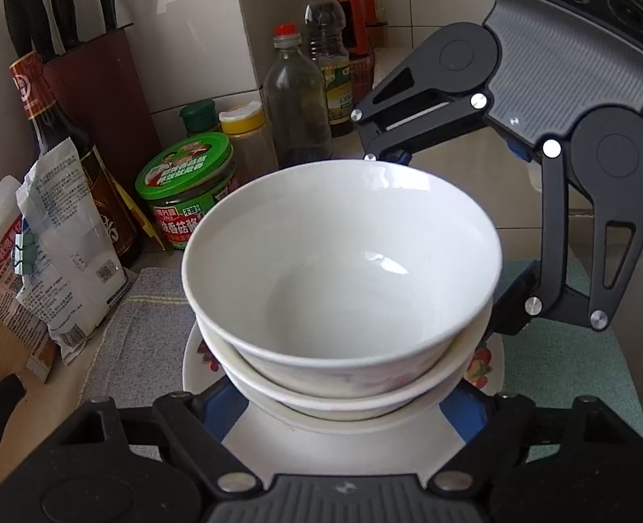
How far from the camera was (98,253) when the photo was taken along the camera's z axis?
285 mm

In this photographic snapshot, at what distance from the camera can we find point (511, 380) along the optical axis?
8.11 inches

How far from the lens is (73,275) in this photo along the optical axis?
10.49 inches

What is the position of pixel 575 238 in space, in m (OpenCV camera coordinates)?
(0.286, -0.031, 0.345)

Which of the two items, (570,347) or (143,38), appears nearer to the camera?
(570,347)

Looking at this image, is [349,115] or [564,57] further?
[349,115]

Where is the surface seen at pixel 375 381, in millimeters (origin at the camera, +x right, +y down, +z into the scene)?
(14, 31, 90)

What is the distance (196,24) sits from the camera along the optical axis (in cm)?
32.9

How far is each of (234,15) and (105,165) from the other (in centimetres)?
20.4

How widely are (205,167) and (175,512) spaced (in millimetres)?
297

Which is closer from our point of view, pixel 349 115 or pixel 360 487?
pixel 360 487

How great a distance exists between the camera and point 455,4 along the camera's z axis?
0.611 m

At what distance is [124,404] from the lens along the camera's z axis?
9.21 inches

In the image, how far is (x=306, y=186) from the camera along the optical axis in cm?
16.1

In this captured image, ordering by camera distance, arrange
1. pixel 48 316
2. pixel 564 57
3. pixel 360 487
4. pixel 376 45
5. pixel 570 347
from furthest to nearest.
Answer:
pixel 376 45 → pixel 48 316 → pixel 570 347 → pixel 564 57 → pixel 360 487

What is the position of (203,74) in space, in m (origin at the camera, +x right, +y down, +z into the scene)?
(-0.138, -0.217, 0.372)

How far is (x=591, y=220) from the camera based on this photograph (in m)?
0.326

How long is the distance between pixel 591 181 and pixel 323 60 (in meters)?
0.397

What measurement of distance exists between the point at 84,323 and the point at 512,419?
33.0 cm

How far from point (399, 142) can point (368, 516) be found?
0.155 metres

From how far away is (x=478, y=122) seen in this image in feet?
0.480

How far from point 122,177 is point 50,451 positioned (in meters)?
0.346

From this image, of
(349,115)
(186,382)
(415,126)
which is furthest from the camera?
(349,115)
